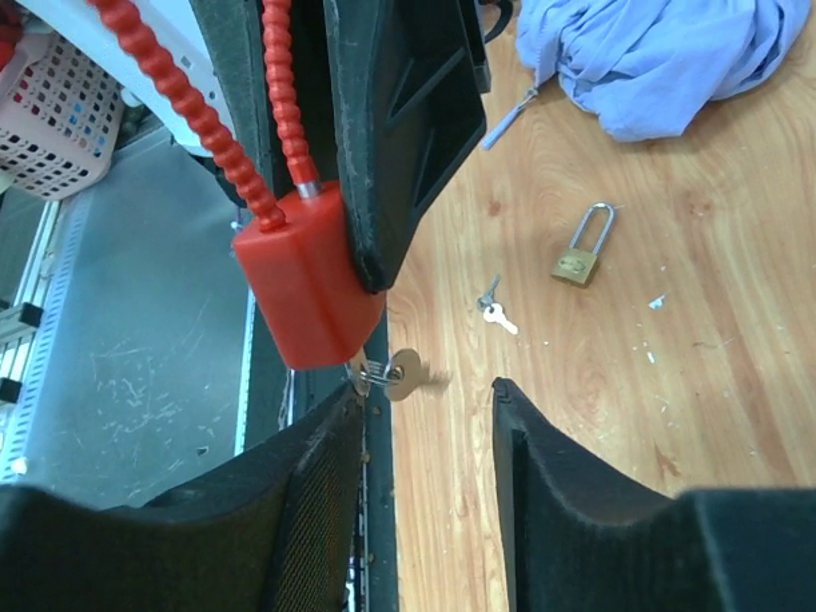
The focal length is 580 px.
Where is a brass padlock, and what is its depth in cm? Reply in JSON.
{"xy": [574, 266], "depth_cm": 44.9}
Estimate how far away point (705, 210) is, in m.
0.432
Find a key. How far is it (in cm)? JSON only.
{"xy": [493, 314], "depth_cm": 47.4}
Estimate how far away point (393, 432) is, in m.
0.471
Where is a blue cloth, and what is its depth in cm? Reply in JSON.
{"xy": [645, 56], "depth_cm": 44.1}
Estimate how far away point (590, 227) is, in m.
0.468
